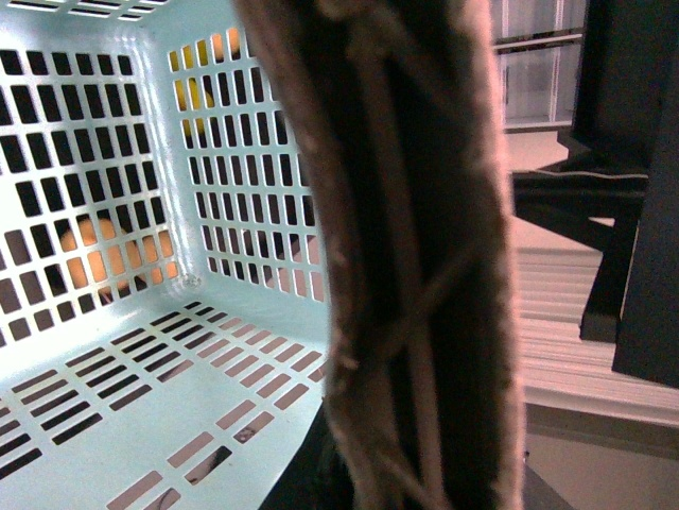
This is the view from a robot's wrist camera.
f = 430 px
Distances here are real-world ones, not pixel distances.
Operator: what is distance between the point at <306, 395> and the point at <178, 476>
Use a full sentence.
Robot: Taking depth into account, the point at <306, 395> and the point at <178, 476> are 7.8 cm apart.
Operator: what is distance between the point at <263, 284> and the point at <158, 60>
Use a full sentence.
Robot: Taking depth into account, the point at <263, 284> and the point at <158, 60> are 17.4 cm apart.
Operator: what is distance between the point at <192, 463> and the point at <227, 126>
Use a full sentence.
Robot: Taking depth into account, the point at <192, 463> and the point at <227, 126> are 21.0 cm apart.
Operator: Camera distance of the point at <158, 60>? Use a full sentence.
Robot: Along the camera's viewing axis, the point at <158, 60> is 29.3 cm out.
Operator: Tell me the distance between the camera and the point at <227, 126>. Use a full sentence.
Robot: From where the picture was taken, the point at <227, 126> is about 29.2 cm away.
